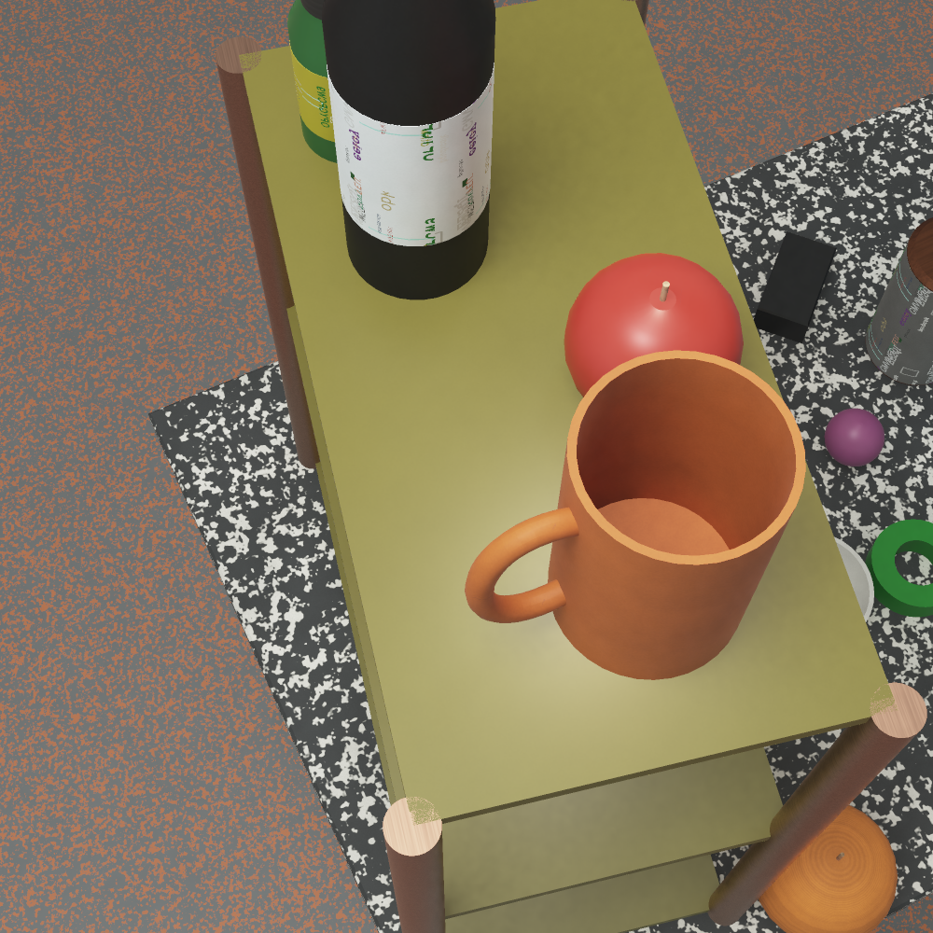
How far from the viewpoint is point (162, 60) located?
7.532ft

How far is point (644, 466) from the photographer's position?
0.580m

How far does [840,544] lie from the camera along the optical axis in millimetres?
1023

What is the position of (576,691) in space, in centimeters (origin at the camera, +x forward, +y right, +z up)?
(57.6, 4.1, -8.3)

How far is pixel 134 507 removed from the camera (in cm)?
198.4

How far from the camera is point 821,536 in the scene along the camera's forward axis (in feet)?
1.980

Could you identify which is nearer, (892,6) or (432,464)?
(432,464)

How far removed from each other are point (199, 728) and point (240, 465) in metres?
0.864

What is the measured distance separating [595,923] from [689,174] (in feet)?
1.560

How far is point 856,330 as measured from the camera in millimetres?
1121

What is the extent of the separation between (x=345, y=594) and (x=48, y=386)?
115.4 centimetres

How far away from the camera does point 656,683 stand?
57.8 cm

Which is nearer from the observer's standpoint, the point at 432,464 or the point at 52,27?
the point at 432,464

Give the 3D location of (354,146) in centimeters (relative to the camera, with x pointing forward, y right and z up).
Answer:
(56.8, -4.1, 11.7)

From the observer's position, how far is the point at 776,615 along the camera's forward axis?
59.0 cm

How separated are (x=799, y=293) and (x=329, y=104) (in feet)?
1.793

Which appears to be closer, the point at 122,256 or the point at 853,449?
the point at 853,449
